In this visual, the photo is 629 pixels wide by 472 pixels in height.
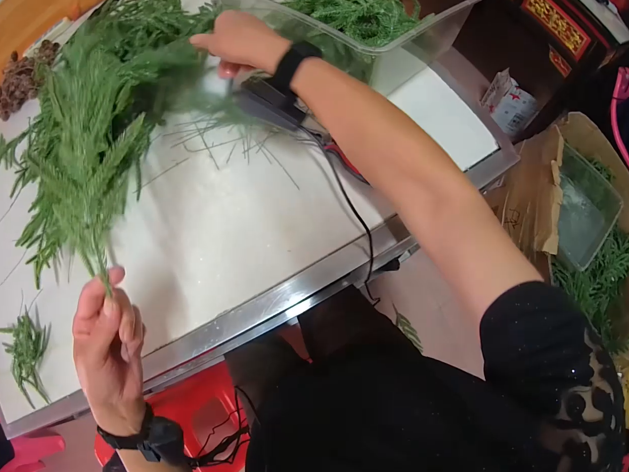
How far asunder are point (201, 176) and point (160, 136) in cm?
11.0

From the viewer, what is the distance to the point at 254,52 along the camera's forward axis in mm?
264

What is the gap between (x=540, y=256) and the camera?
0.655 meters

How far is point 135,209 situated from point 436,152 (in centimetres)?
38.2

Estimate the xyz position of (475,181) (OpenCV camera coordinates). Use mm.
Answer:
(227, -78, 387)

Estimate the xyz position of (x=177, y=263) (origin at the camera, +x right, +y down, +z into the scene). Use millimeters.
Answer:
(-171, 33, 360)

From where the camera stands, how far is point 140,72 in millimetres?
312

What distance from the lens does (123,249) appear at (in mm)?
366

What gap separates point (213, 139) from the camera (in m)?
0.403

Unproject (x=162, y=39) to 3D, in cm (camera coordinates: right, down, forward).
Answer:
(-21.2, -31.6, 37.0)

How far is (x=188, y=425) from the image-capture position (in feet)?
2.016

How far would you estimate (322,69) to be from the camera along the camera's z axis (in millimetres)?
260

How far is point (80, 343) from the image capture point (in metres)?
0.185

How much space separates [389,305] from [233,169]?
0.828m

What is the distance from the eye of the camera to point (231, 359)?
56.2 centimetres
